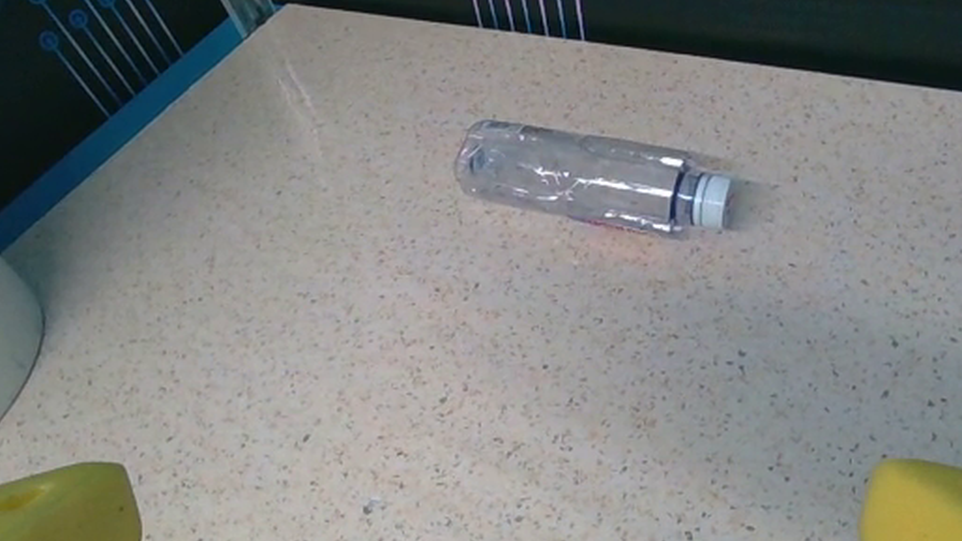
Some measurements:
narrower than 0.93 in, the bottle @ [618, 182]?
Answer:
no
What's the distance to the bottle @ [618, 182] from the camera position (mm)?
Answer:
Approximately 453 mm.
